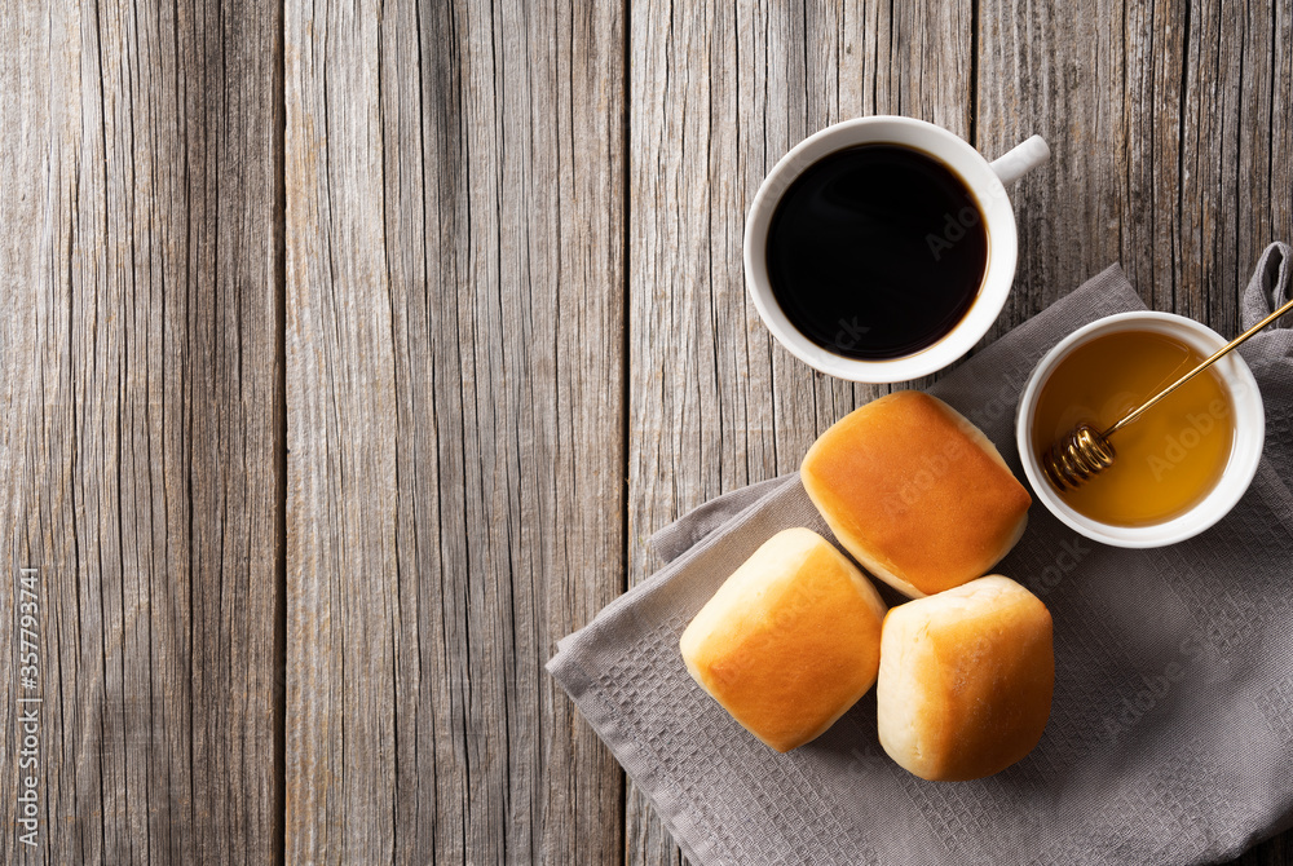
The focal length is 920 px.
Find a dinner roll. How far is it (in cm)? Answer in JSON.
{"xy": [916, 494], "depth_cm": 29.1}
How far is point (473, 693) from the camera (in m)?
0.34
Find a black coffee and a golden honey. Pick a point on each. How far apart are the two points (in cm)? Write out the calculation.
Black coffee: pixel (877, 251), depth ≈ 30.3 cm
Golden honey: pixel (1148, 442), depth ≈ 29.9 cm
Gap across the image ≈ 10.7 cm
Depth gap = 30.3 - 29.9 = 0.4 cm
Distance = √(gap across the image² + depth gap²) = √(10.7² + 0.4²) = 10.7 cm
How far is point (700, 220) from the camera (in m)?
0.34
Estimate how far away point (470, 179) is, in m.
0.35
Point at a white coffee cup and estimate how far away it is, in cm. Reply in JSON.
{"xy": [978, 188], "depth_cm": 29.4}
